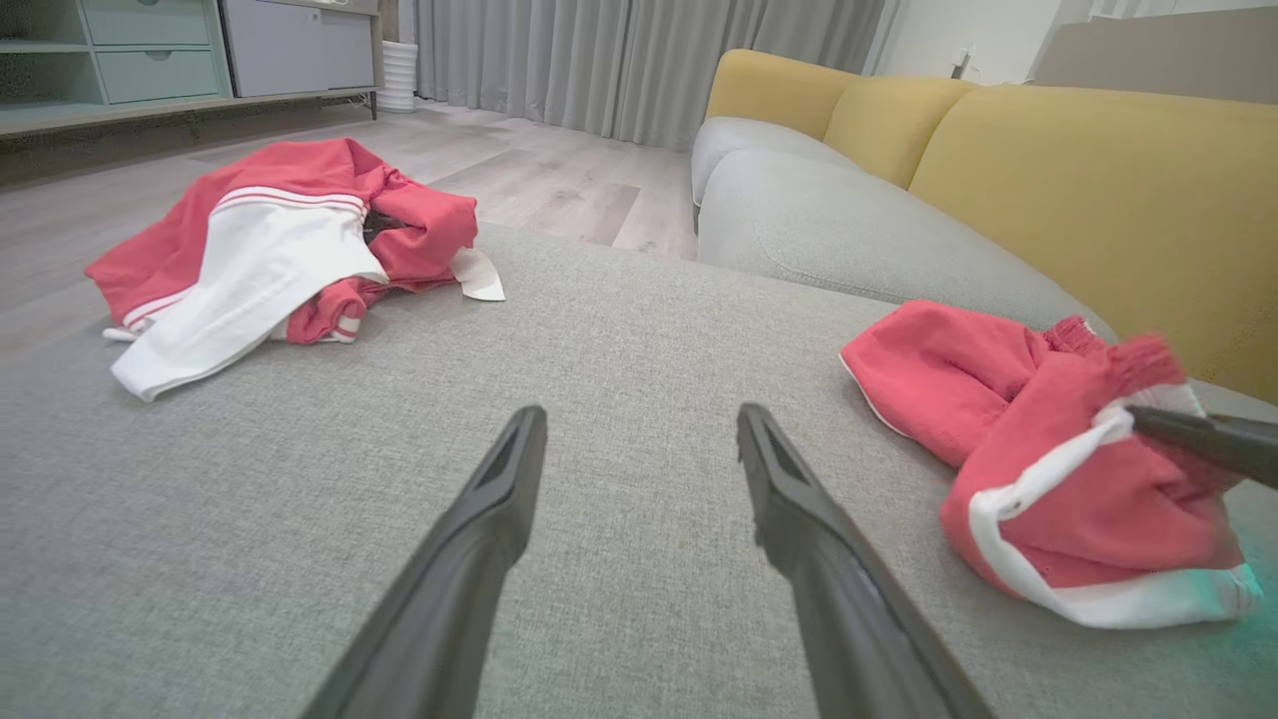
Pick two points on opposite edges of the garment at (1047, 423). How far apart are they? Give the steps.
True span ~ 15.8 cm
Endpoints: (983, 315), (1166, 625)
Span in pixels = sqrt((1166 - 983)**2 + (625 - 315)**2) = 360 px
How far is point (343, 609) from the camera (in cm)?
15.1
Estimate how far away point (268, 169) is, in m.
0.284
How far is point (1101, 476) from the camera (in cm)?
18.2
